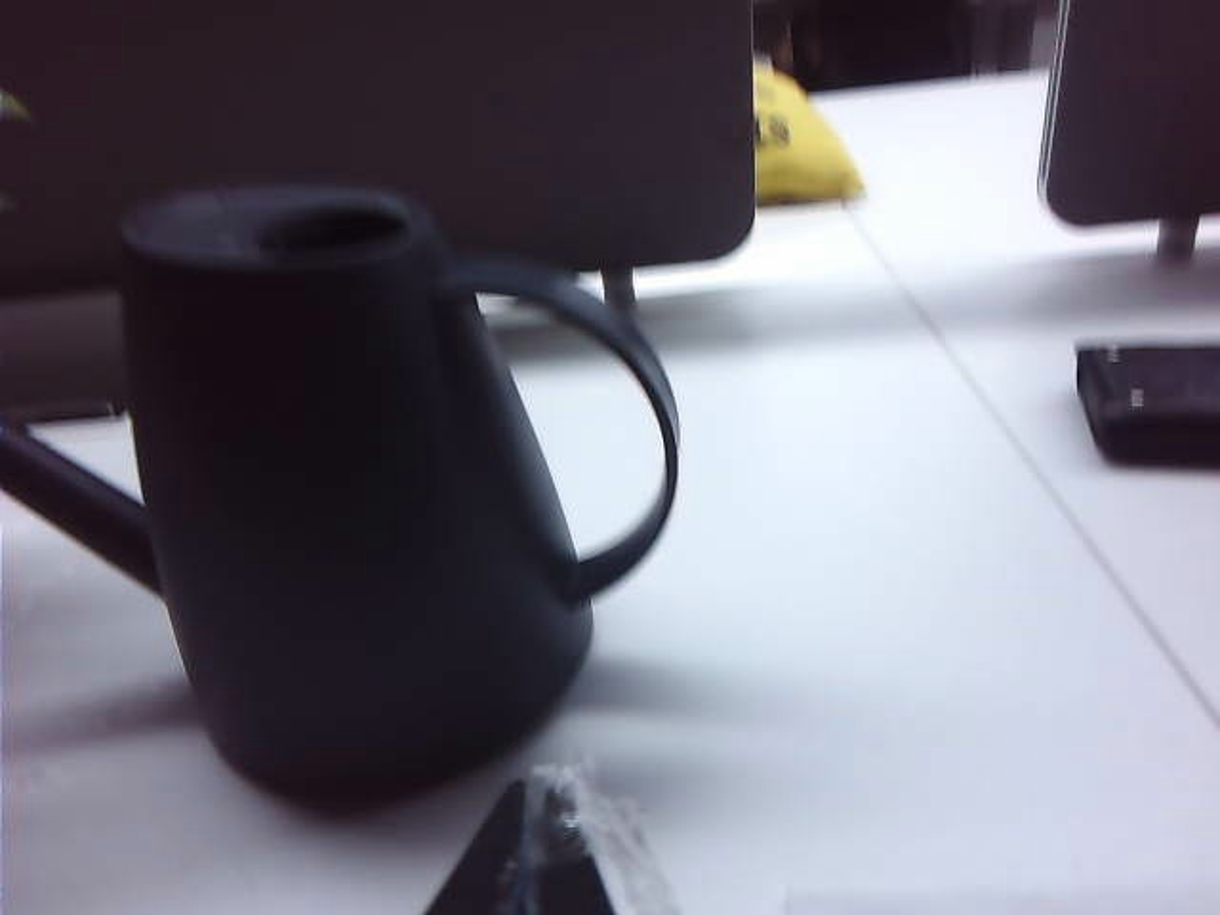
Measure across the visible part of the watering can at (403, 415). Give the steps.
Physical size ~ 19.3 cm
Opposite edges: (388, 196), (429, 787)
Size in the image = sqrt((429 - 388)**2 + (787 - 196)**2) = 592 px
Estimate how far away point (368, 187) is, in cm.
60.2
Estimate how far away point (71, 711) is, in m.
0.34
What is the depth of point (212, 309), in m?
0.23
